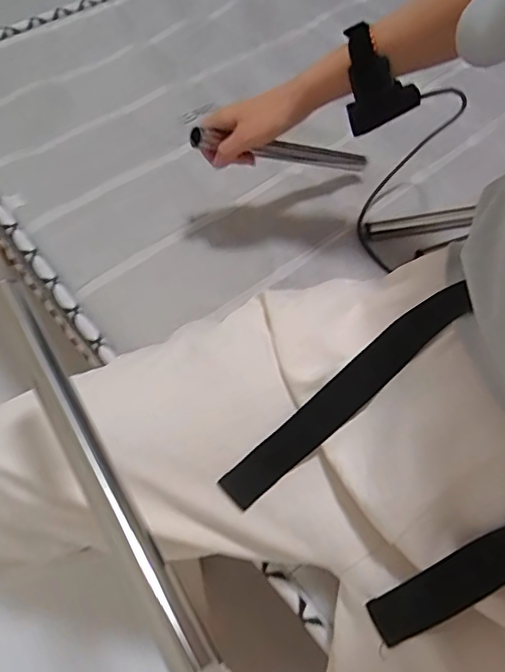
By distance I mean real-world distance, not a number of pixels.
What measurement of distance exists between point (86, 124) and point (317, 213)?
0.36 m

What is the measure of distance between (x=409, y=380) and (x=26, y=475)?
1.046ft

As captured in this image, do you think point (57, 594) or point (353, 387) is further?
point (57, 594)

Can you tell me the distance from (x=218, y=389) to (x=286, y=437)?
2.61 inches

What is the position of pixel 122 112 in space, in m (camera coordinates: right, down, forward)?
(-0.189, -0.325, 0.777)

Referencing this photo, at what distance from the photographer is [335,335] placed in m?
0.44

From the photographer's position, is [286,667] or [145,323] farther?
[286,667]

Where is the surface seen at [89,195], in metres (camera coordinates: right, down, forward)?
(-0.204, -0.175, 0.667)

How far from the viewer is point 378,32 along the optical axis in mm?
465

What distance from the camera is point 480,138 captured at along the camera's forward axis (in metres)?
0.77

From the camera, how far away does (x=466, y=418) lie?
35.4 centimetres

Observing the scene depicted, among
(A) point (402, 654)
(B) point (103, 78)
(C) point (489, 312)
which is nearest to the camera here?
(C) point (489, 312)

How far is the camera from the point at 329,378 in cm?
41.9

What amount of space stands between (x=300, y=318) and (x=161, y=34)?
667 mm

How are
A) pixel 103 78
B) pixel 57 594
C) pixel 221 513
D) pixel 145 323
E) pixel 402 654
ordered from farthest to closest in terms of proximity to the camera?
pixel 103 78 → pixel 57 594 → pixel 145 323 → pixel 221 513 → pixel 402 654

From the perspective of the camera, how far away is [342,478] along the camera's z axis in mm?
403

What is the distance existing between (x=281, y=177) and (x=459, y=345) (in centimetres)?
42.0

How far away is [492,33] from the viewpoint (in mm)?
326

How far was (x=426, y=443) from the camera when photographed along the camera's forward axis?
369 mm

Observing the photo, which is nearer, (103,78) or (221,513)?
(221,513)

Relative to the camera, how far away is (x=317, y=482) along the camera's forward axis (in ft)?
1.39

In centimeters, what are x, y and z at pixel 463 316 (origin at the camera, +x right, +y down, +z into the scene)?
(14.7, -1.4, 37.2)

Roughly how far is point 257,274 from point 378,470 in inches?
11.89
